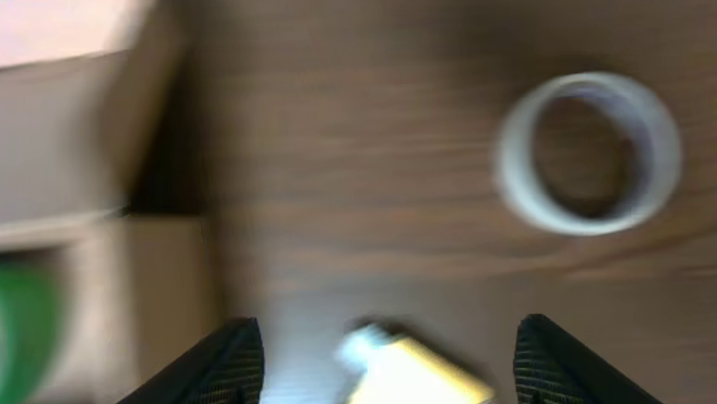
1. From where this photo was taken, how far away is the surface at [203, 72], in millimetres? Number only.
295
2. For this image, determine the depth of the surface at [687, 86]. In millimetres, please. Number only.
282
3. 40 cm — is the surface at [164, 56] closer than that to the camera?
yep
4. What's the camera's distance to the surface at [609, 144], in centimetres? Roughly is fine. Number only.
28
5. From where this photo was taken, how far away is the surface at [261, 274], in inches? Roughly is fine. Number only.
11
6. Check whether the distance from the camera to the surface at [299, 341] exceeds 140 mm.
yep
